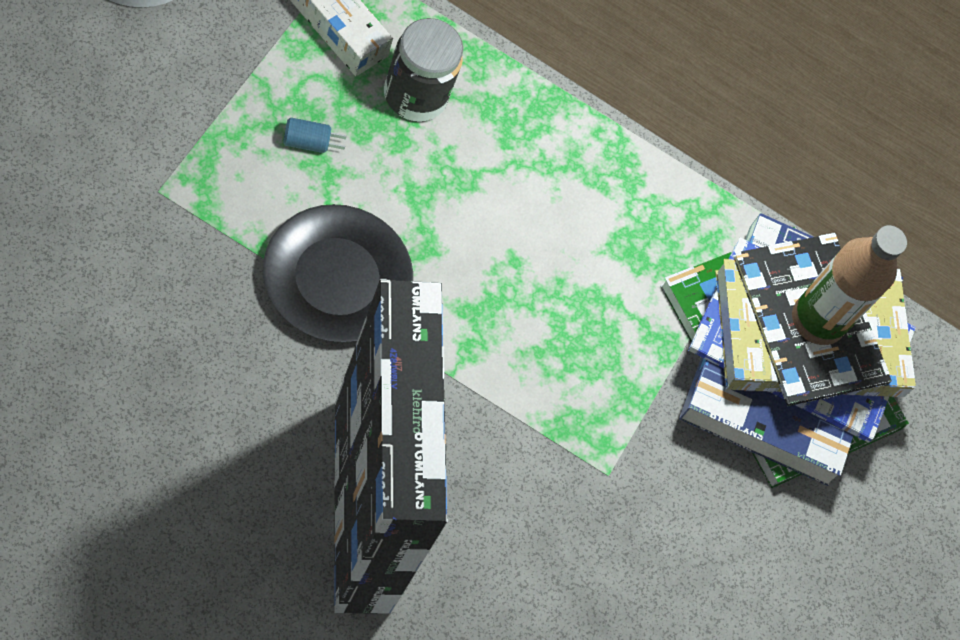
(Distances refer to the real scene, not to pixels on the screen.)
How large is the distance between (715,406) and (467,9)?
4.641ft

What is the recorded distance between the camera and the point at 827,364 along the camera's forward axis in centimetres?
188.2

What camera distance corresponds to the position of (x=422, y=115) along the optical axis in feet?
6.570

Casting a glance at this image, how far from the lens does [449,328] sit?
1929 mm

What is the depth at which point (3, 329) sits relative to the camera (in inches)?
72.17

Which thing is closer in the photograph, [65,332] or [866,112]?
[65,332]

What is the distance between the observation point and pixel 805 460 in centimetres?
189.6

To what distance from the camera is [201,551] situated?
5.854 ft

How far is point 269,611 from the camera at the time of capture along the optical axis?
1.775m

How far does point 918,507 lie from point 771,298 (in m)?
0.281

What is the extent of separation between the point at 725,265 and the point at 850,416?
20.1cm

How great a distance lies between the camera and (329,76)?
202.0cm

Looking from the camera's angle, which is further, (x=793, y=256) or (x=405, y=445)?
(x=793, y=256)

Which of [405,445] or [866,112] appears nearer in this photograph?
[405,445]

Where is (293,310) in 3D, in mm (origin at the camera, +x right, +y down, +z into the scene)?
(-190, -10, 1889)

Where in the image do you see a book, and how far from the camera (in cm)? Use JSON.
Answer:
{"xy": [784, 345], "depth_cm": 188.1}

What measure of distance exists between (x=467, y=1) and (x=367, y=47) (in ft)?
3.871

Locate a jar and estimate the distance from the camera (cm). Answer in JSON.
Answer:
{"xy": [424, 69], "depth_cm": 192.5}

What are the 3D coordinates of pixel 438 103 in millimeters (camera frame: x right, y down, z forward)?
(-45, -232, 1989)
